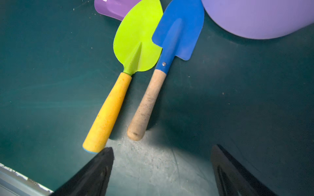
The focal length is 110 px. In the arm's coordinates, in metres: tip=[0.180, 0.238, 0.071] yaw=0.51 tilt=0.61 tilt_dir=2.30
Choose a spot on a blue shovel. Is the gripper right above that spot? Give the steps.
Blue shovel: at (178, 30)
Spot straight below the gripper: (167, 138)
Offset right in the picture ≈ 0.018 m
Offset up in the picture ≈ 0.145 m
Picture right, in the arm's axes = (cos(yaw), sin(yaw)) = (cos(0.51), sin(0.51)) = (0.873, 0.488)
Picture up, in the arm's axes = (-sin(yaw), cos(yaw)) = (-0.488, 0.873)
Move = offset right * picture right + offset up * picture up = 0.018 * (0.873, 0.488) + 0.145 * (-0.488, 0.873) = (-0.055, 0.135) m
Target = tip + move = (0.180, 0.238) + (-0.055, 0.135) = (0.125, 0.373) m
Distance to move = sqrt((-0.055)^2 + 0.135^2) = 0.146 m
Lined up (within 0.02 m)? 0.146 >= 0.02, so no
